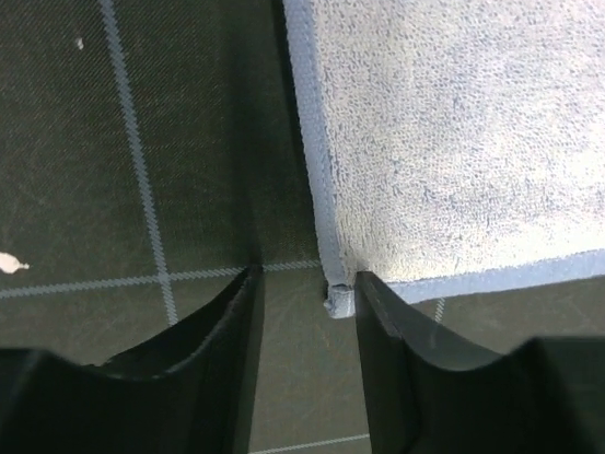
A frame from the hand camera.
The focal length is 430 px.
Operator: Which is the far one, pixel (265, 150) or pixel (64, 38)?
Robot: pixel (265, 150)
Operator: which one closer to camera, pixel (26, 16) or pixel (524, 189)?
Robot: pixel (26, 16)
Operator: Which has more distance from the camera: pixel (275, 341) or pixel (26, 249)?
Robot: pixel (275, 341)
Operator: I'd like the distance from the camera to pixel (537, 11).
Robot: approximately 12.0 centimetres
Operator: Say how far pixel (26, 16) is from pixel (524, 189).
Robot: approximately 15.5 centimetres
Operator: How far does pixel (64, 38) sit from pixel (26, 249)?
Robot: approximately 6.5 centimetres
